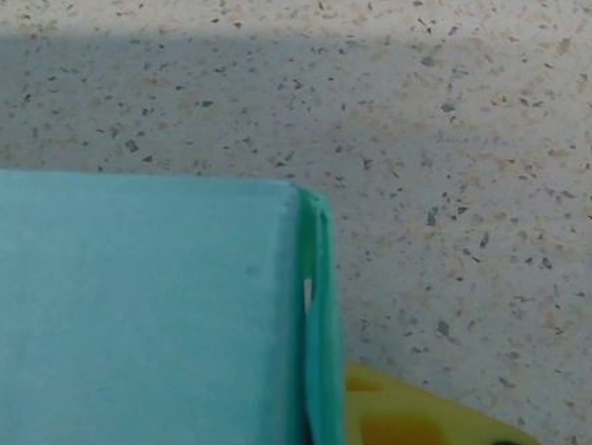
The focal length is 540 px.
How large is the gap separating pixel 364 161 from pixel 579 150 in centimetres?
6.4

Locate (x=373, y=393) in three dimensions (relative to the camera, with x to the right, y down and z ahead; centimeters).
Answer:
(1.1, 2.4, 7.8)

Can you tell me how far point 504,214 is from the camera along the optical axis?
0.157 metres

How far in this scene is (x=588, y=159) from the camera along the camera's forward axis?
0.519ft

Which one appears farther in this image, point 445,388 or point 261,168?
point 261,168

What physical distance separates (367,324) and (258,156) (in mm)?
61

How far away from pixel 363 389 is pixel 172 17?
0.153 m

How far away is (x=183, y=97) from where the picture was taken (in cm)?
17.7

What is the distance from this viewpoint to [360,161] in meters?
0.165

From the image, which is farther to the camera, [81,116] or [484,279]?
[81,116]

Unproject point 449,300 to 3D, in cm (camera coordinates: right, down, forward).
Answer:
(4.3, 2.2, 15.2)

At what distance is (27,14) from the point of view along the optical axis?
0.630 feet

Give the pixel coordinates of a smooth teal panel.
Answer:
[60,332]

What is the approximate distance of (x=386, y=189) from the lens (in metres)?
0.162

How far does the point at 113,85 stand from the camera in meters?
0.181

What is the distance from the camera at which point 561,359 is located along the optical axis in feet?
0.478

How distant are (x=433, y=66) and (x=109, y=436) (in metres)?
0.155
